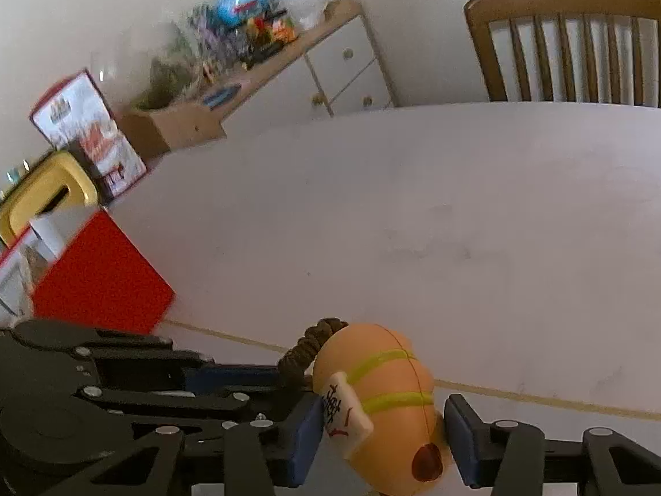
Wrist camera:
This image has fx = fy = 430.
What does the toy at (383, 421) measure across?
That'd be about 0.040 m.
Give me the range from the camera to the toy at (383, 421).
Roughly 0.130 m.
